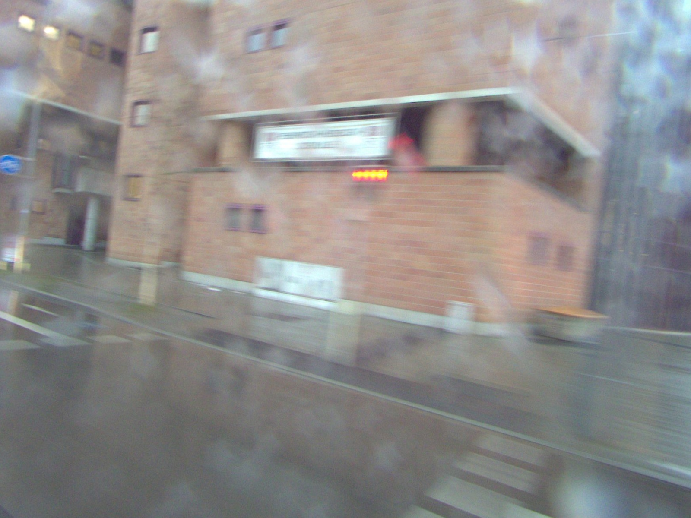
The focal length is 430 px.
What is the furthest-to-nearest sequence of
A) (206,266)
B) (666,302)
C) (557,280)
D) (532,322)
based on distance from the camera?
(666,302) > (206,266) > (557,280) > (532,322)

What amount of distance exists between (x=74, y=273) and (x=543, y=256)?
55.6 feet

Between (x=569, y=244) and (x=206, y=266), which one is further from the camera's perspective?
(x=206, y=266)

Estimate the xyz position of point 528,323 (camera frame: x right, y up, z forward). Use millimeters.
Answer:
(5742, -1967, 13629)

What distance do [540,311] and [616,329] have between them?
9.82 m

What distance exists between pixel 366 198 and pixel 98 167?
29769 mm

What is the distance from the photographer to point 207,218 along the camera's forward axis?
16.9 metres

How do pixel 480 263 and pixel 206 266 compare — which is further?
pixel 206 266

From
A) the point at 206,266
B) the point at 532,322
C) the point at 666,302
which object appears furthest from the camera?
the point at 666,302

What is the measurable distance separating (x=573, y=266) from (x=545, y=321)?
3.81 metres

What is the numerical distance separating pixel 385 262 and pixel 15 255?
12.1m

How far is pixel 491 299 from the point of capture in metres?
11.8

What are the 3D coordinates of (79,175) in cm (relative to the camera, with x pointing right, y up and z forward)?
(-1646, 494, 2571)

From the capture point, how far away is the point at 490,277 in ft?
38.5

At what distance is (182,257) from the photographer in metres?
19.6

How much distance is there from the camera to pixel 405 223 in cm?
1299

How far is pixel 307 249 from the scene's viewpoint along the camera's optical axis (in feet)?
47.9

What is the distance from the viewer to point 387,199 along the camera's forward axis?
13327mm

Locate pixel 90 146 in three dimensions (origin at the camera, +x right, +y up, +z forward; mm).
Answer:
(-17980, 7607, 29356)

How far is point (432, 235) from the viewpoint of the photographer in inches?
495

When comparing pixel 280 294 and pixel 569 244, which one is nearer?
pixel 280 294

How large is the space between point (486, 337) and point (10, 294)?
49.2 feet

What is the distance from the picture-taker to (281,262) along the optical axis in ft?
47.6
